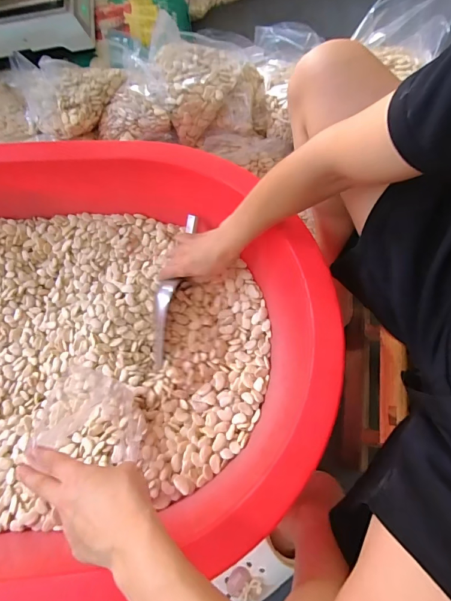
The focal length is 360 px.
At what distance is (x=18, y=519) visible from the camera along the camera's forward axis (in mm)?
503

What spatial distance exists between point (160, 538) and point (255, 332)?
0.347m

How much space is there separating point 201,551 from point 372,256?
1.215 ft

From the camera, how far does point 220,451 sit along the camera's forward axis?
1.722 ft

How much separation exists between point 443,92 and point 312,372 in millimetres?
295

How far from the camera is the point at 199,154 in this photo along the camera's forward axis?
0.527 meters

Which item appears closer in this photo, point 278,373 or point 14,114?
point 278,373

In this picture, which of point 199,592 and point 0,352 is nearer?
point 199,592

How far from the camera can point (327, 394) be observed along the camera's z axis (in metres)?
0.420

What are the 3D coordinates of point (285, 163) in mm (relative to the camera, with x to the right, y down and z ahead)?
(63, -144, 371)

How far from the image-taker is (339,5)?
108.7 centimetres

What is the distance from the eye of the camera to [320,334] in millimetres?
443

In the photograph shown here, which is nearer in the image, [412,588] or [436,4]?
[412,588]

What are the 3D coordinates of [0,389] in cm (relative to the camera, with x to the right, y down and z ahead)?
(-38.6, 15.1, 60.4)

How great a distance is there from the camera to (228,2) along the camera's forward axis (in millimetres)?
1025

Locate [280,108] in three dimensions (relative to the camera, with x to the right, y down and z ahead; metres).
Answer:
(0.100, -0.355, 0.642)

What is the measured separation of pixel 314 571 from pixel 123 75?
2.580ft

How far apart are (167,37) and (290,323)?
0.497 meters

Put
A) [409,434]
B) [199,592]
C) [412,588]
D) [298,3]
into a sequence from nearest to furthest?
[199,592] < [412,588] < [409,434] < [298,3]

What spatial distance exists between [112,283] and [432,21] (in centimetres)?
72.5

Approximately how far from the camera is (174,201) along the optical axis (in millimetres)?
592

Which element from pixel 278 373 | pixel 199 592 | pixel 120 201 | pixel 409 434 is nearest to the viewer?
pixel 199 592

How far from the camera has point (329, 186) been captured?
37.4cm
